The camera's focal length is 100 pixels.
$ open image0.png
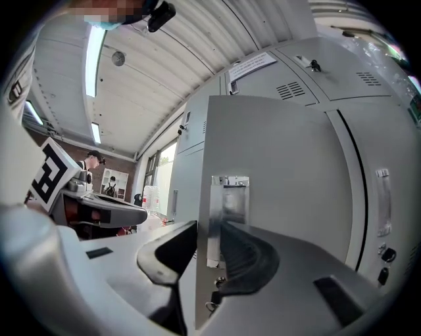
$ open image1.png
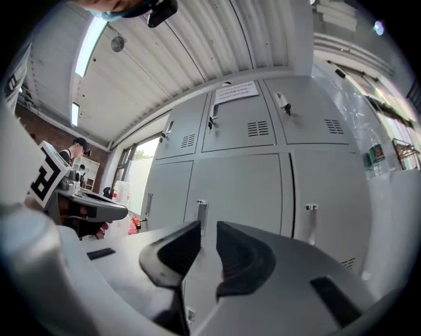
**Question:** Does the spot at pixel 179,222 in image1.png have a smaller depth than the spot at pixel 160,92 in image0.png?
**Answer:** yes

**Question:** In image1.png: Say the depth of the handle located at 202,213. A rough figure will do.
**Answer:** 11 inches

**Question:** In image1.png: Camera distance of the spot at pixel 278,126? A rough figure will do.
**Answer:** 11 inches

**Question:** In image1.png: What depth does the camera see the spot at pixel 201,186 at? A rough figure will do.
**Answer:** 13 inches

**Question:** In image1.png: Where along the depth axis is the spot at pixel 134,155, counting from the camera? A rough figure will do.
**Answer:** 94 inches

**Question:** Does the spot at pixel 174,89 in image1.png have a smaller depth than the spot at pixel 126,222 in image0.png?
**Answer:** no

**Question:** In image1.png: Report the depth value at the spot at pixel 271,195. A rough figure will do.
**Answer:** 9 inches

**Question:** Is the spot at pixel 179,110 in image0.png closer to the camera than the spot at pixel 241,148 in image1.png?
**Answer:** no

